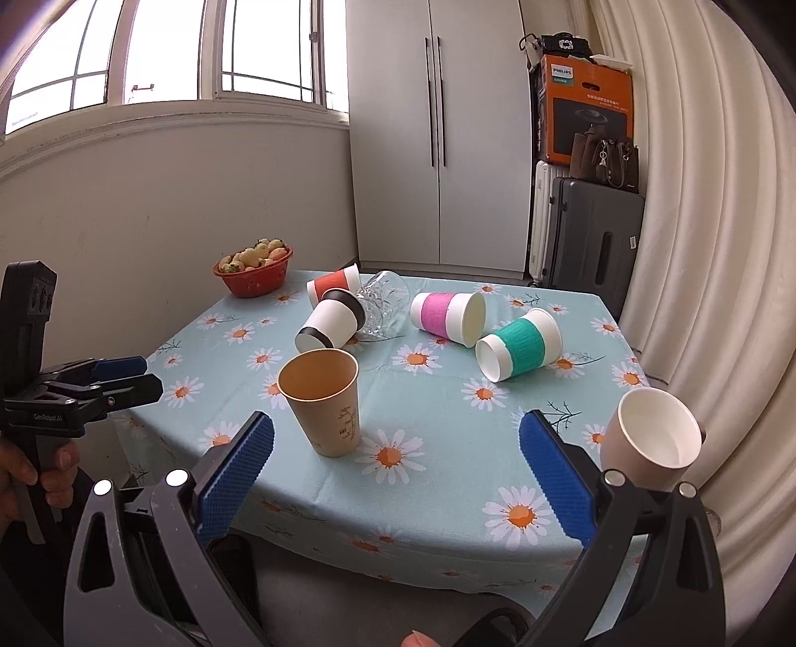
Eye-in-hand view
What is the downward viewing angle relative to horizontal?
Around 31°
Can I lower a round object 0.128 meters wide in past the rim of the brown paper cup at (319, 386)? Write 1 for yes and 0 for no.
0
